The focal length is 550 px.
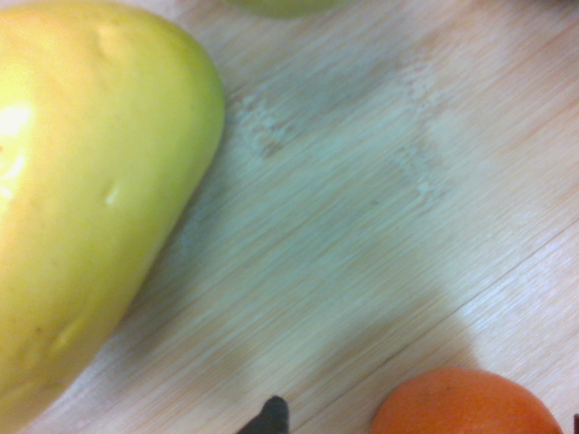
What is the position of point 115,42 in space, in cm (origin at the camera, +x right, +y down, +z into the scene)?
(-3.5, -3.4, 11.1)

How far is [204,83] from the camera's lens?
4.84 inches

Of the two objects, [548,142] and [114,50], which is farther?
[548,142]

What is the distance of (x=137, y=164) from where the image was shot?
0.109 m

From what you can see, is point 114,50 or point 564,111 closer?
point 114,50

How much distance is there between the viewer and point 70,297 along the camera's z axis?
10.5 centimetres

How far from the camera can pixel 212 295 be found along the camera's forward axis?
150 millimetres

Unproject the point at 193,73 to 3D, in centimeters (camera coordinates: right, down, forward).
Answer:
(-2.1, -3.0, 12.0)

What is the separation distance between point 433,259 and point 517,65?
58 mm

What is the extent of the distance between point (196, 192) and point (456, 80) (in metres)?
0.077

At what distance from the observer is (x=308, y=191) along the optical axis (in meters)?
0.150

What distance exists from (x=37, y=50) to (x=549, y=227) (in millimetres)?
136

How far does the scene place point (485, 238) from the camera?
156 mm

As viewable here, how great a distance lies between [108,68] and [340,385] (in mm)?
103

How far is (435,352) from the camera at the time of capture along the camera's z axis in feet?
0.513

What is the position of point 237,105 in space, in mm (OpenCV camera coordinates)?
(-14, -28, 146)

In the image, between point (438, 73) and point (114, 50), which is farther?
point (438, 73)

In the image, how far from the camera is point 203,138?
4.83 inches

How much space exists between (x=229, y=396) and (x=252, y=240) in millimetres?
44

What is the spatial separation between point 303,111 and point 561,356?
0.102 metres

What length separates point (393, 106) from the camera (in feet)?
0.493
